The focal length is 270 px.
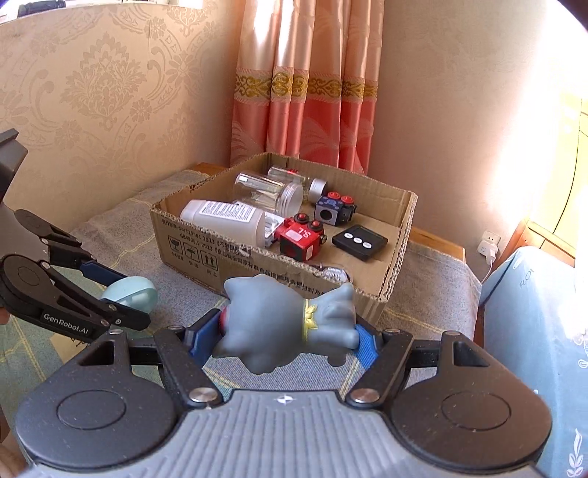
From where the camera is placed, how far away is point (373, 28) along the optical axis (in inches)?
24.27

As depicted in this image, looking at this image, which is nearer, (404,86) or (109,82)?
(109,82)

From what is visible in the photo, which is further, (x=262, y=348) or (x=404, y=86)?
(x=404, y=86)

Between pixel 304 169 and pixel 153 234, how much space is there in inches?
10.12

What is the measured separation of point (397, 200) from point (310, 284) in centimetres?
25.2

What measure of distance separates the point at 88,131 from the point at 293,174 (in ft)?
1.135

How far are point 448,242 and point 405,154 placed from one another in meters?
0.672

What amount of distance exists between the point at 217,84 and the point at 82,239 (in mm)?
432

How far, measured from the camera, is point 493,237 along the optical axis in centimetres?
91.1

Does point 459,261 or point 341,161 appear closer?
point 459,261

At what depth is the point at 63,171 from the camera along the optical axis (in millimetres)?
309

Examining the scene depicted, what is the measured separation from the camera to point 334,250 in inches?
13.15

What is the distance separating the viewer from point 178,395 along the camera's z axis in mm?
56

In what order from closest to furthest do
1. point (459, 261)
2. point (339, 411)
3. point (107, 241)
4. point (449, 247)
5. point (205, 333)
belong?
1. point (339, 411)
2. point (205, 333)
3. point (107, 241)
4. point (459, 261)
5. point (449, 247)

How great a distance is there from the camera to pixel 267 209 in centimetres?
36.7

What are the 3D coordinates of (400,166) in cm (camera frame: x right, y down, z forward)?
(46.0, -34.2, 97.7)

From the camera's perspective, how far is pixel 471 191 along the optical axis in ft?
2.895

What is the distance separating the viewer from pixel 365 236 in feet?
1.147

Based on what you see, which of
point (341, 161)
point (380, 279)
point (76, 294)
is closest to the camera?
point (76, 294)

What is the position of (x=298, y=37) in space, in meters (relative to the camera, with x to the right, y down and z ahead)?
(0.029, -0.445, 0.439)

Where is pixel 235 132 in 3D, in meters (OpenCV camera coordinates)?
(-0.118, -0.289, 0.610)

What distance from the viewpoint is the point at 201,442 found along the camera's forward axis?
0.135 ft

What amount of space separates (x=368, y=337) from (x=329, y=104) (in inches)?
26.76
